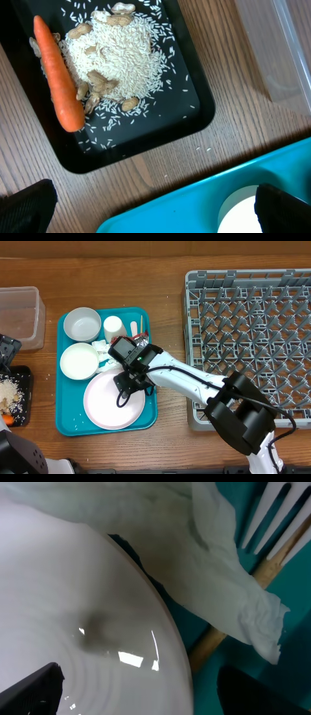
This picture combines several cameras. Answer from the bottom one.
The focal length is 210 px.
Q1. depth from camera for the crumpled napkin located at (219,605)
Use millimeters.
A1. The camera sees the crumpled napkin located at (219,605) at a depth of 82 millimeters.

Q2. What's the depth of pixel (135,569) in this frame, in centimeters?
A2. The camera sees pixel (135,569) at a depth of 8.7 centimeters.

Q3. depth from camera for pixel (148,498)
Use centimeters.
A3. Measured from the camera, pixel (148,498) is 7.0 centimeters away.

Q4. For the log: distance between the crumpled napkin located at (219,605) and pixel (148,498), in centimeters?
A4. The real-world distance between the crumpled napkin located at (219,605) and pixel (148,498) is approximately 4.6 centimeters.

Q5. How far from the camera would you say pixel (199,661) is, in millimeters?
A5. Pixel (199,661) lies at roughly 102 millimeters from the camera.

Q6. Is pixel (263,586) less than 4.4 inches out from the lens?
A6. yep

